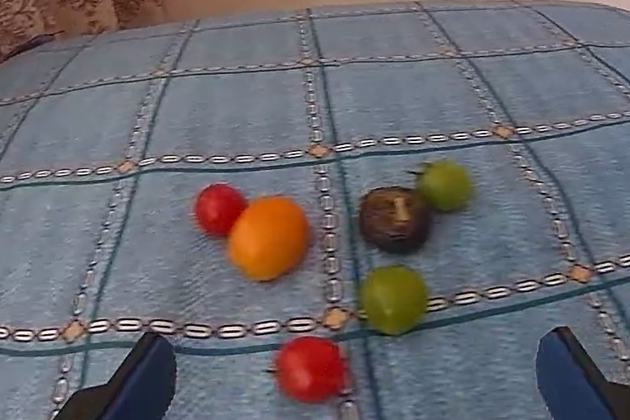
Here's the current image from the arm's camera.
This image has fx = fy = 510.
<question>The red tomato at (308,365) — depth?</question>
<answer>185 mm</answer>
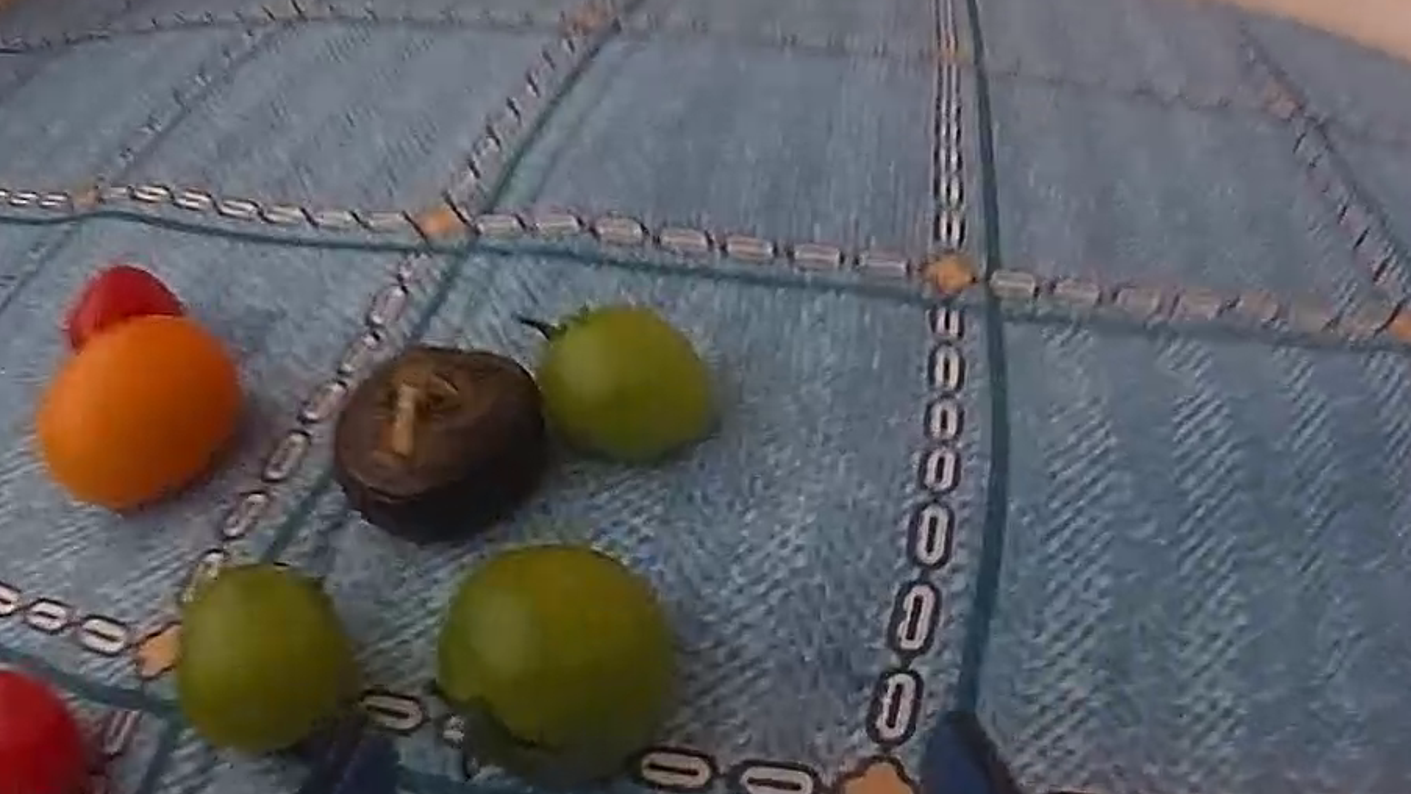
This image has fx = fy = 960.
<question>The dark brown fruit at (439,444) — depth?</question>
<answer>160 mm</answer>
